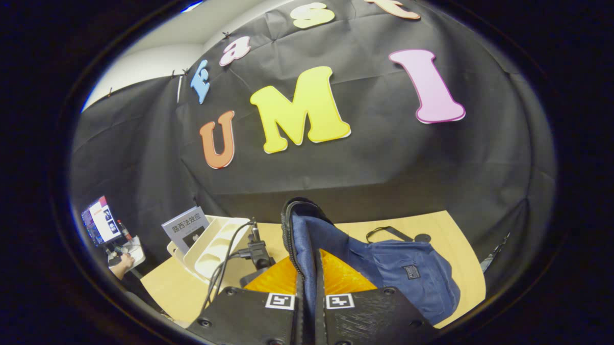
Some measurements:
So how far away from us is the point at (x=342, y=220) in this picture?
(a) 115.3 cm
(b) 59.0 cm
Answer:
(b) 59.0 cm
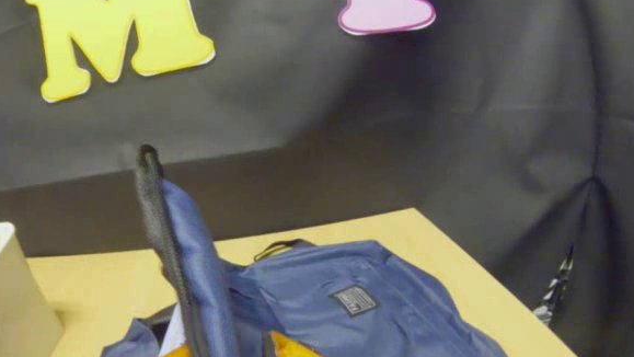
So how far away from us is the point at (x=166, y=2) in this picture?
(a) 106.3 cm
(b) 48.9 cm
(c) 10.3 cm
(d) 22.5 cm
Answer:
(b) 48.9 cm
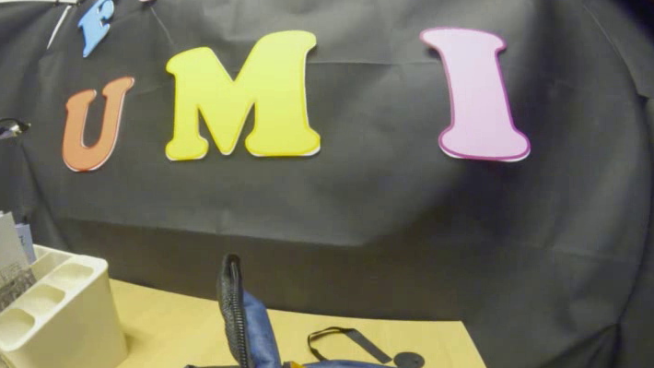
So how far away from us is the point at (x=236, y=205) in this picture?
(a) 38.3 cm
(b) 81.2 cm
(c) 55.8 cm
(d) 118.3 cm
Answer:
(c) 55.8 cm
